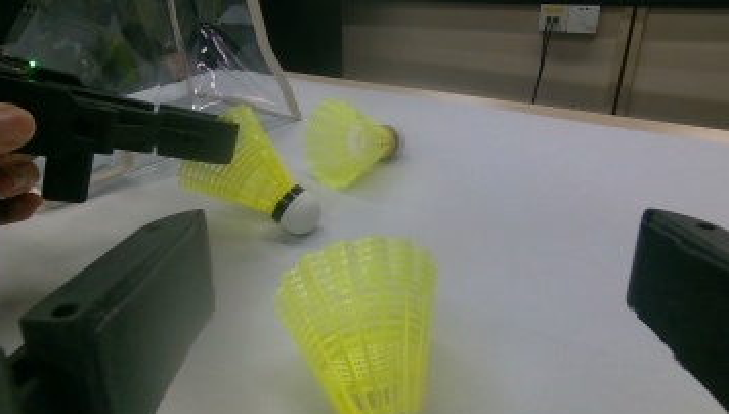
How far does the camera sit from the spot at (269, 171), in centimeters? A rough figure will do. Approx. 27 centimeters.
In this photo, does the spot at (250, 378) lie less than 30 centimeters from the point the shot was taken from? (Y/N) Y.
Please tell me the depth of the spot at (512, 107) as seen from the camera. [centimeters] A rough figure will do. Approx. 54 centimeters.
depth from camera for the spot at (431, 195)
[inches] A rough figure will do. Approx. 12 inches.
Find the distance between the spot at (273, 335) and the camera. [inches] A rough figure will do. Approx. 8 inches.
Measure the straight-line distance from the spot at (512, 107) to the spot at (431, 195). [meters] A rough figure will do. Approx. 0.29 meters.
